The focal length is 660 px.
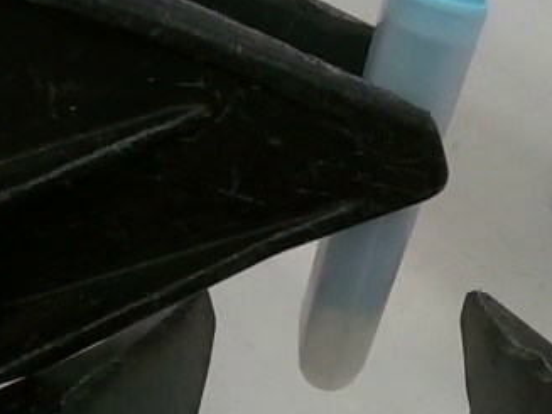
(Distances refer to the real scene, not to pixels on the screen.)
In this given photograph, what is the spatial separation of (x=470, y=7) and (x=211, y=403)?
1.076 feet

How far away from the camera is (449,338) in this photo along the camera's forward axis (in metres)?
0.332

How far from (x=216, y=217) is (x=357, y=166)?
0.072 ft

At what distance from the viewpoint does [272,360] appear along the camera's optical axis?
373 millimetres

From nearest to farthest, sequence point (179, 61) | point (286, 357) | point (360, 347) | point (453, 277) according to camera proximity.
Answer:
point (179, 61) → point (360, 347) → point (453, 277) → point (286, 357)

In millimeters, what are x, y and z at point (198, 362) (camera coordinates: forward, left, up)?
(139, 16, -32)

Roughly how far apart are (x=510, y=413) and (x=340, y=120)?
52mm

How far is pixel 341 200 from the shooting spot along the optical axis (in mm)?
98

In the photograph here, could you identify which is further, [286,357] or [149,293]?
[286,357]

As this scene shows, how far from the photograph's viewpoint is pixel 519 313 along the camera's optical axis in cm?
32.1

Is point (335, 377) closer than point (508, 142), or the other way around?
point (335, 377)

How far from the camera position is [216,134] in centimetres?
9.2

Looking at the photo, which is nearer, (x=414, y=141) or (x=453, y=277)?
(x=414, y=141)

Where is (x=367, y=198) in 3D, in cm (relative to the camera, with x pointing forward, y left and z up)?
(9.8, -1.4, 0.1)

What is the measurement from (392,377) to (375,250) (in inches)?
9.59

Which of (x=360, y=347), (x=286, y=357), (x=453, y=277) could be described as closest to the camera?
(x=360, y=347)

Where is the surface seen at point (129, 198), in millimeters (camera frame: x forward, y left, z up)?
(97, 20, 1)

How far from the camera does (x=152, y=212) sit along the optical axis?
9.9cm

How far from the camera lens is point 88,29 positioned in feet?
0.276

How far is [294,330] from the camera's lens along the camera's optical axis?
0.375 m

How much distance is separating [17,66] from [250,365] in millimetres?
312

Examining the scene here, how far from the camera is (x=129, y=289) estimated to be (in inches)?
4.01
